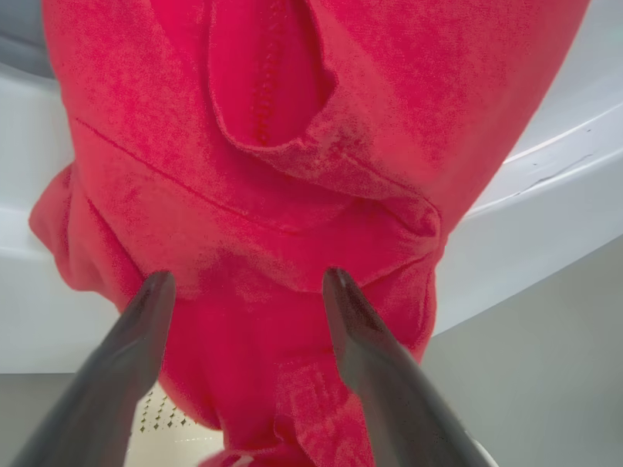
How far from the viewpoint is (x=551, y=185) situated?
0.624 feet

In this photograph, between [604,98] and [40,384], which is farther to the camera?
[40,384]

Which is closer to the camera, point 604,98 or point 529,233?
point 604,98

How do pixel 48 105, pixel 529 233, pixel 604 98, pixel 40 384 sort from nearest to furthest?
pixel 48 105 → pixel 604 98 → pixel 529 233 → pixel 40 384

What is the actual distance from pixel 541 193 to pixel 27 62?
219 mm

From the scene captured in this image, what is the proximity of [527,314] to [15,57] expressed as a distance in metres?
0.79

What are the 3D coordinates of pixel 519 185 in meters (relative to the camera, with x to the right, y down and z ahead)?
(0.093, -0.022, 0.188)

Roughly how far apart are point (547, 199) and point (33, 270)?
250 mm

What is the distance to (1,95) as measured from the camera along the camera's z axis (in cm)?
11.1

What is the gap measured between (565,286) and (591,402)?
247 millimetres

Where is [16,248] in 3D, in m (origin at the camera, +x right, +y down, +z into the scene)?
(-0.135, 0.007, 0.152)

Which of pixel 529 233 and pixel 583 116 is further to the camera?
pixel 529 233

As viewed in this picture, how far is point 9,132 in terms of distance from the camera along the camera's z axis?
0.12 metres

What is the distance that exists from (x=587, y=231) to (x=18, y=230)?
30.3 centimetres

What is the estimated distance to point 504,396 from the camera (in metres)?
0.57

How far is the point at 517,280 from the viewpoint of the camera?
288mm

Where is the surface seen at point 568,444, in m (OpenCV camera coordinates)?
(0.362, 0.300, 0.570)

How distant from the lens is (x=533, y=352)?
0.66m

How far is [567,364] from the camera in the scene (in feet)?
2.22

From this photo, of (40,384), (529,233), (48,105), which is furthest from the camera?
(40,384)

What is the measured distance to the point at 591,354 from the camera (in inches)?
28.23

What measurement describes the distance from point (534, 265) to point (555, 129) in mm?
119

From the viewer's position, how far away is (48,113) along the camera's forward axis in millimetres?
120
